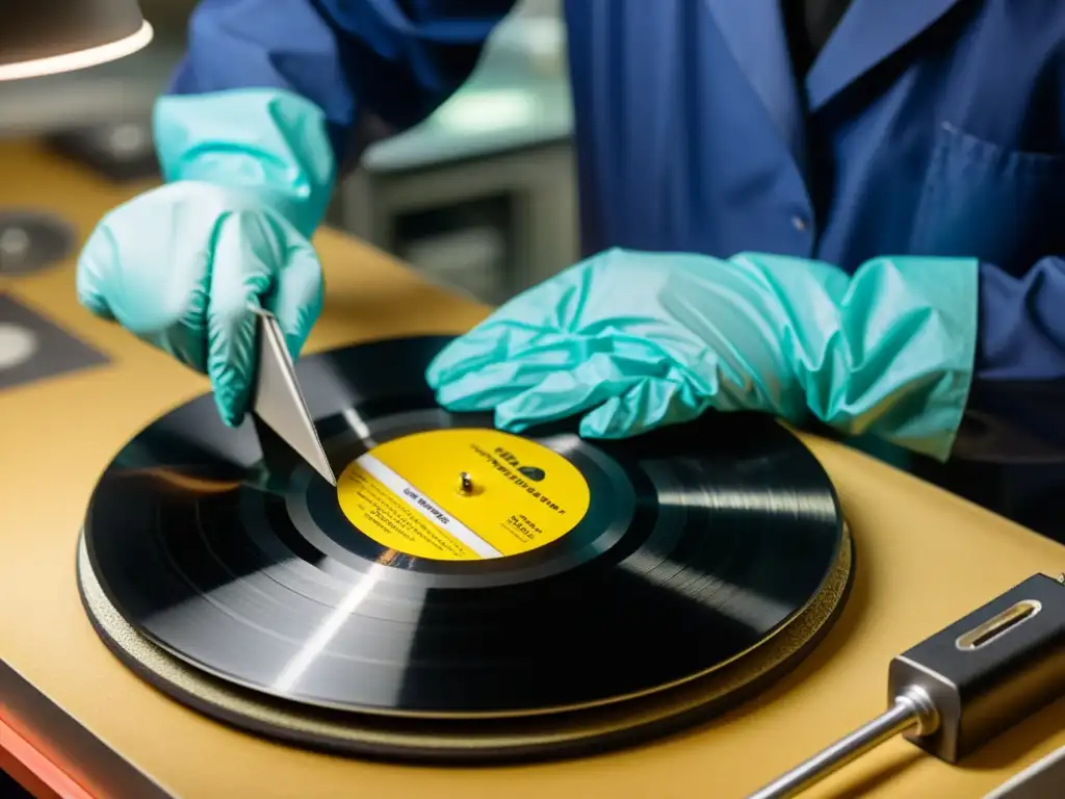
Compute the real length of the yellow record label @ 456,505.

4.0 inches.

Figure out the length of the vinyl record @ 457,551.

11.3 inches.

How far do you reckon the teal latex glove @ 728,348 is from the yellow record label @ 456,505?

5.9 inches.

